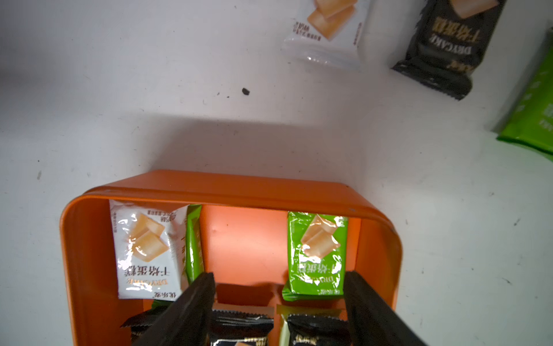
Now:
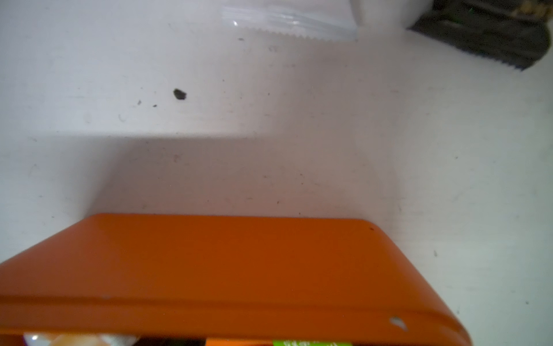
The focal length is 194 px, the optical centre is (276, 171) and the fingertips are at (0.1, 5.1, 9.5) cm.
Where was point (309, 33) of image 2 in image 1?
[332, 64]
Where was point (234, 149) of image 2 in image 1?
[275, 131]
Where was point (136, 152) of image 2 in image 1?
[209, 126]
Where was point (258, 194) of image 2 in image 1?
[286, 164]
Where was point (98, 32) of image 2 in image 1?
[201, 48]
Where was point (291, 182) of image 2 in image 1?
[309, 158]
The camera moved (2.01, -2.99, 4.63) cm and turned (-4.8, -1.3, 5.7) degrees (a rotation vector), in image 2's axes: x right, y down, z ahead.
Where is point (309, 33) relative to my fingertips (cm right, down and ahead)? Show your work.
Match in image 1: (332, 64)
Lens distortion: small, but non-square pixels can throw off triangulation
Depth by eye ≈ 8.5 cm
Right of the camera ≈ 1.4 cm
Down from the camera ≈ -5.6 cm
From the fingertips = (right, down, depth) - fingertips = (1.4, -5.6, 8.5) - (0.1, 5.1, 9.5) = (1.3, -10.7, -1.0) cm
Would the fingertips close on that exact spot? no
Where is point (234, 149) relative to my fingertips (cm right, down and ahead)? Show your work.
Match in image 1: (275, 131)
Lens distortion: small
Corrected for the turn = (275, 131) rotated by (4.8, 1.3, -5.7) degrees = (275, 114)
Disparity in x = 275 - 234 = 41 px
Pixels from centre = 275 - 276 = -1 px
Depth = (focal length * move right - pixels from centre * move ahead) / disparity = (194 * 2.01 - (-1) * 4.63) / 41 = (389.94 - (-4.63)) / 41 = 394.57 / 41 = 9.6 cm
Right of the camera = (x - centre x) * depth / focal length = (234 - 276) * 9.6 / 194 = -2.1 cm
Down from the camera = (y - centre y) * depth / focal length = (149 - 171) * 9.6 / 194 = -1.1 cm
From the fingertips = (right, down, depth) - fingertips = (-2.1, -1.1, 9.6) - (0.1, 5.1, 9.5) = (-2.2, -6.2, 0.1) cm
Would the fingertips close on that exact spot? no
